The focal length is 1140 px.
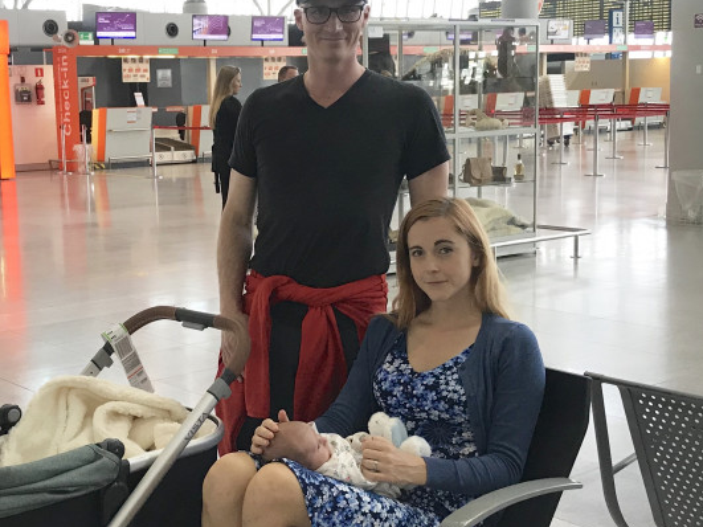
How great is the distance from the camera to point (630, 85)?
33.9 metres

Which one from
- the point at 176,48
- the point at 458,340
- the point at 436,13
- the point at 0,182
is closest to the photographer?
the point at 458,340

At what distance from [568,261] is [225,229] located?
6813 mm

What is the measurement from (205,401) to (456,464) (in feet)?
1.71

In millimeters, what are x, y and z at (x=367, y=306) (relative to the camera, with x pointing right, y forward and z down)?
(37, 2764, 104)

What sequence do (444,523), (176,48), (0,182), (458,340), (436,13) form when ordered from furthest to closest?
(436,13), (176,48), (0,182), (458,340), (444,523)

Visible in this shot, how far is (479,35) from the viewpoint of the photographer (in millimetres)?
9339

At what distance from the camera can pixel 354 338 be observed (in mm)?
2747

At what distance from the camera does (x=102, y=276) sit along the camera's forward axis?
895 centimetres

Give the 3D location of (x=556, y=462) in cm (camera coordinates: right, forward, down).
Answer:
(42, 239, 41)

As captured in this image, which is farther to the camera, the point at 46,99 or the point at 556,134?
the point at 556,134

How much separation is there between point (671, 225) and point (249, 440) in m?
9.37

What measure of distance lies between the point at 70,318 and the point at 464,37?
3.97 meters

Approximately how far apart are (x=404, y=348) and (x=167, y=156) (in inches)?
810

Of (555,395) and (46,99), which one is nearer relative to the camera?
(555,395)

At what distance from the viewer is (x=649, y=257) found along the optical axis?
9473 millimetres

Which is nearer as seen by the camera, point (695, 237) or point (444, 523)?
point (444, 523)

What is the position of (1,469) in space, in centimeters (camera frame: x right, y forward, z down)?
(-67, 213, 39)

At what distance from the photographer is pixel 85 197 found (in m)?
15.9

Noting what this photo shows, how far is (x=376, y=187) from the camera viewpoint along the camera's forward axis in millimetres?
2684

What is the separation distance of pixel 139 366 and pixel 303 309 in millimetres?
423

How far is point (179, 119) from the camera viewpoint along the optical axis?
2234 cm

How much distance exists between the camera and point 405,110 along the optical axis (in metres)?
2.70
